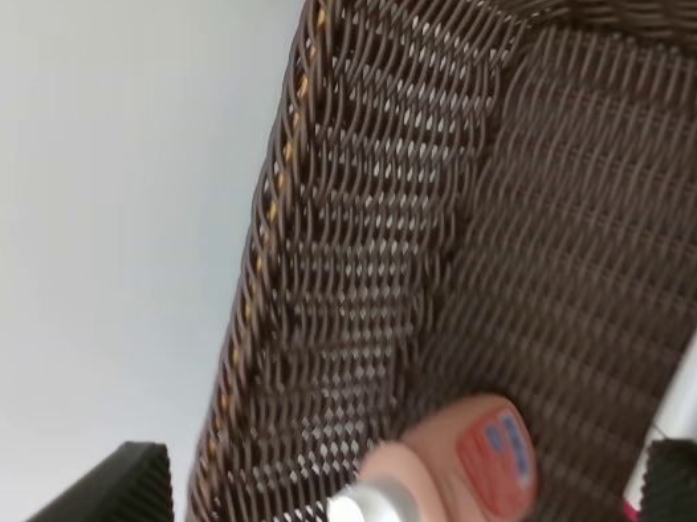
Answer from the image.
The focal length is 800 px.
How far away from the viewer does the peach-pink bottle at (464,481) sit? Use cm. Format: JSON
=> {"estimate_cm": 29}
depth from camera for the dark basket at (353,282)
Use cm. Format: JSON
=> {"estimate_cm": 34}
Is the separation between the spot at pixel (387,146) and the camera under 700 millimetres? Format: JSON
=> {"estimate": true}
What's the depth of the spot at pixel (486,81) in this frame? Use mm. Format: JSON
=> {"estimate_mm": 329}
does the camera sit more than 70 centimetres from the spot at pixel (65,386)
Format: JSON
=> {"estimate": false}
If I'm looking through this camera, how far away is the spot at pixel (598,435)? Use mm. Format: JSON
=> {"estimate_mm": 325}
